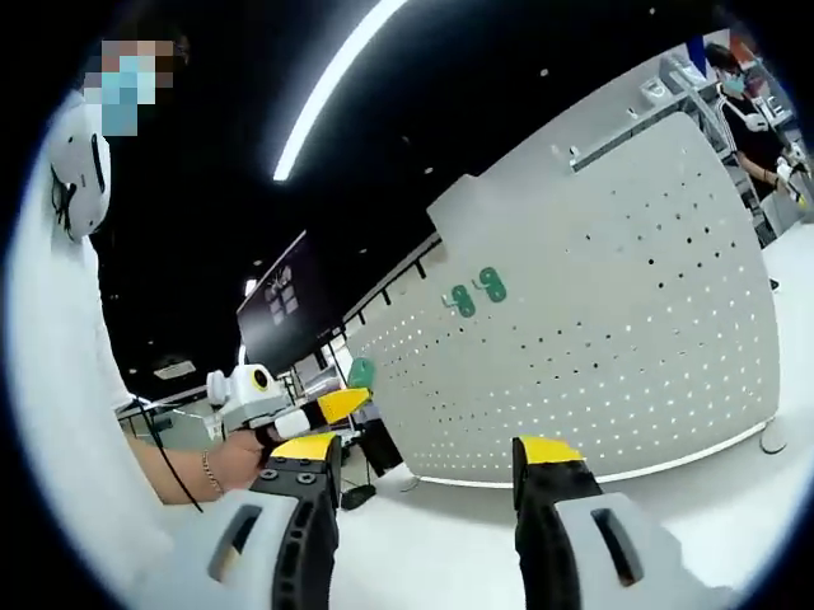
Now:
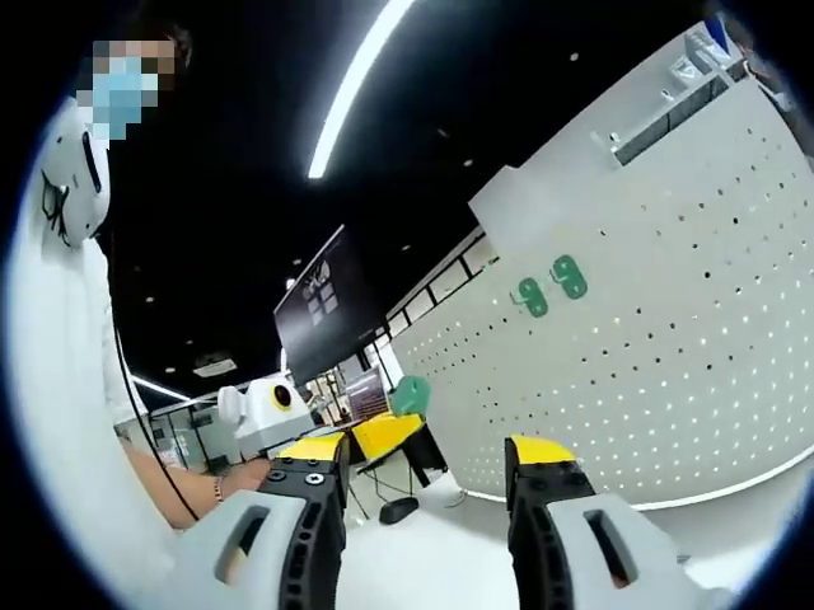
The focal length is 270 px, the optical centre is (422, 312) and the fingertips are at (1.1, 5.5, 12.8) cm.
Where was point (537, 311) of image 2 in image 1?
[466, 312]
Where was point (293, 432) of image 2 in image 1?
[270, 408]
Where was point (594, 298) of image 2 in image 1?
[531, 302]
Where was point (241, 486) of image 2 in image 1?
[227, 458]
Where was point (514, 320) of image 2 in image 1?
[450, 320]
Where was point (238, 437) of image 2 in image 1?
[224, 413]
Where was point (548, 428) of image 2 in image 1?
[502, 424]
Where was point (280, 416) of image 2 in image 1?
[260, 394]
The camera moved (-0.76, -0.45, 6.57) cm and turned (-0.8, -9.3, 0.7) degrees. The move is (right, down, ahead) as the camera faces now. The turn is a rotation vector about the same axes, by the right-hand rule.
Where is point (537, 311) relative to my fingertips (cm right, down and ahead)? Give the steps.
Same point in image 1: (466, 312)
Lens distortion: too large to triangulate
Estimated depth ≈ 27.8 cm
Right of the camera ≈ 12.7 cm
Down from the camera ≈ -0.1 cm
From the fingertips = (right, down, depth) − fingertips = (12.7, -0.1, 27.8) − (1.1, 5.5, 12.8) = (11.6, -5.6, 15.0) cm
Between the fingers? no
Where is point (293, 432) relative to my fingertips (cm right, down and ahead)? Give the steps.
Same point in image 1: (270, 408)
Lens distortion: large, but it has little effect on this depth
Without the rotation = (270, 408) rotated by (0.8, 9.3, -0.7) degrees = (325, 399)
Parallax in y = 399 − 432 = -33 px
Pixels from centre = 399 − 312 = 87 px
Depth = (focal length × move down − pixels from centre × move ahead) ÷ parallax = (270 × (-0.45) − 87 × 6.57) ÷ (-33) = (-121.5 − 571.59) ÷ (-33) = -693.09 ÷ (-33) = 21.0 cm
Right of the camera ≈ -11.9 cm
Down from the camera ≈ 11.1 cm
From the fingertips = (right, down, depth) − fingertips = (-11.9, 11.1, 21.0) − (1.1, 5.5, 12.8) = (-13.0, 5.6, 8.2) cm
Between the fingers? no
